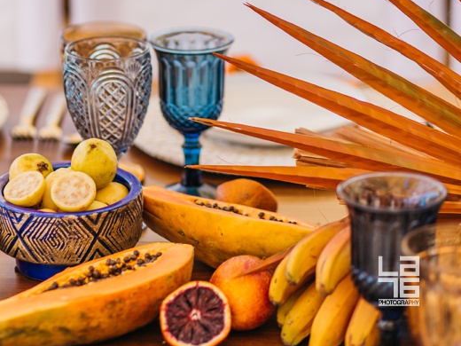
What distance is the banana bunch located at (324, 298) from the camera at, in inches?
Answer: Around 49.6 in
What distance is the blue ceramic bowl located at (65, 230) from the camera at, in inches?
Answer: Around 51.9 in
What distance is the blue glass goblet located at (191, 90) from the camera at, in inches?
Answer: Around 60.1 in
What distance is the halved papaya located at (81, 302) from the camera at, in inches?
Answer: Around 48.8 in
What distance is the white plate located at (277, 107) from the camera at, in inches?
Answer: Around 71.9 in
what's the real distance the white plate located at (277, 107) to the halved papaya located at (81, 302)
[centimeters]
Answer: Around 62.7 cm
